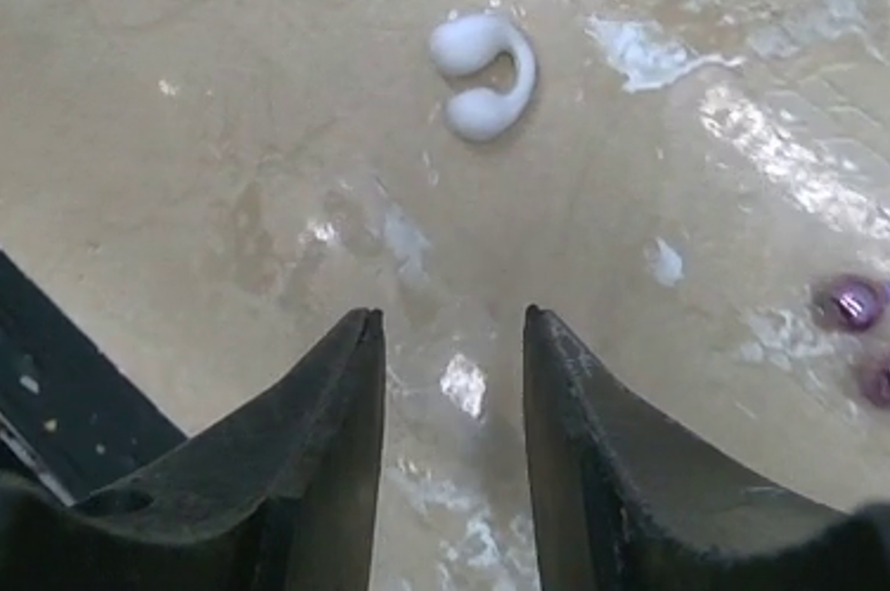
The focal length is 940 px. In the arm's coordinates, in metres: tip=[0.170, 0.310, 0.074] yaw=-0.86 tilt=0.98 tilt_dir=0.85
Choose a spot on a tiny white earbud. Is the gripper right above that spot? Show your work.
Tiny white earbud: pixel (465, 43)
Where the gripper would land: (512, 321)
Offset right in the image ≈ -0.007 m
Offset up in the image ≈ 0.062 m
Image right, in the arm's axes = (cos(yaw), sin(yaw)) = (cos(-0.86), sin(-0.86)) = (0.652, -0.758)
Image up, in the arm's axes = (-sin(yaw), cos(yaw)) = (0.758, 0.652)
Move = offset right * image right + offset up * image up = -0.007 * (0.652, -0.758) + 0.062 * (0.758, 0.652) = (0.042, 0.046) m
Target = tip + move = (0.170, 0.310) + (0.042, 0.046) = (0.212, 0.356) m
Distance to move = sqrt(0.042^2 + 0.046^2) = 0.062 m
Lined up (within 0.02 m)? 0.062 >= 0.02, so no
